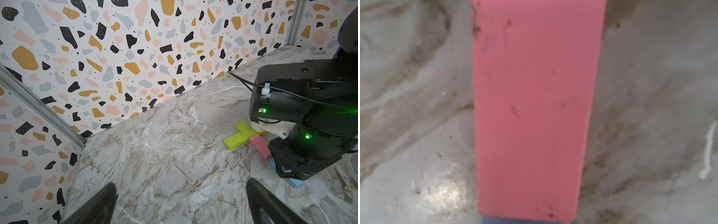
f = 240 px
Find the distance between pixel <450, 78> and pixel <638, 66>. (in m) 0.054 m
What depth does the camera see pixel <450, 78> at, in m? 0.070 m
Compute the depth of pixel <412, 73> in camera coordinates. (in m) 0.069 m
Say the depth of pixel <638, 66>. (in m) 0.071 m
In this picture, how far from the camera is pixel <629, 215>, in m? 0.082 m
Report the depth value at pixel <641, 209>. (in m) 0.082 m
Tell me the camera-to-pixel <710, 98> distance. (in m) 0.074 m
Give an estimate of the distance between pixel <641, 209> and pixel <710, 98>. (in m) 0.038 m
